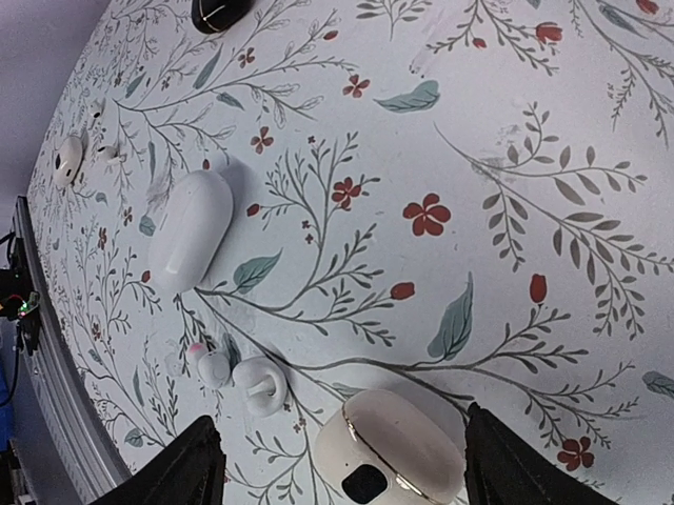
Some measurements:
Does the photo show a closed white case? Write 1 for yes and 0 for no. 1
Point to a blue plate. I can't find the blue plate in this picture.
